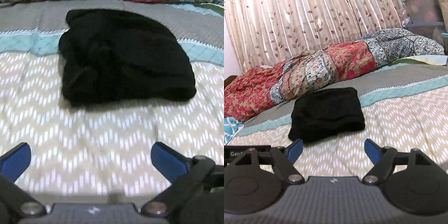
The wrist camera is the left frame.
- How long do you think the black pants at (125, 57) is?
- I'd say 22.9 cm.
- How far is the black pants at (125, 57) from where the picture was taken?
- The camera is 29.0 cm from the black pants at (125, 57).
